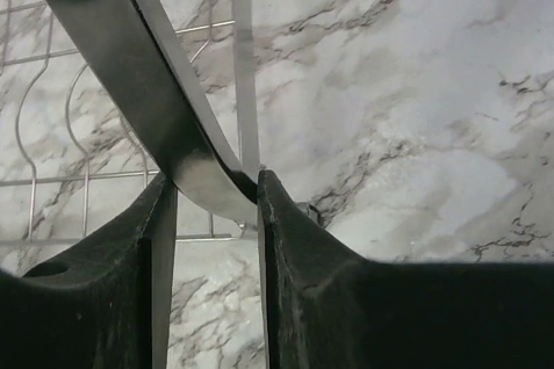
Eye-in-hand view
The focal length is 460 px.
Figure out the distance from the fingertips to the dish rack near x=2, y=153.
0.269 meters.
